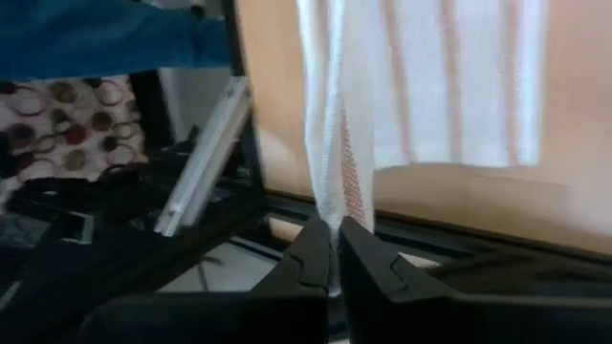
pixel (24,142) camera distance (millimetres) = 1248
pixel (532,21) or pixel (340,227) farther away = pixel (532,21)
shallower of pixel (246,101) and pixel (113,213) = pixel (246,101)
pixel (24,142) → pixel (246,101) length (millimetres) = 1458
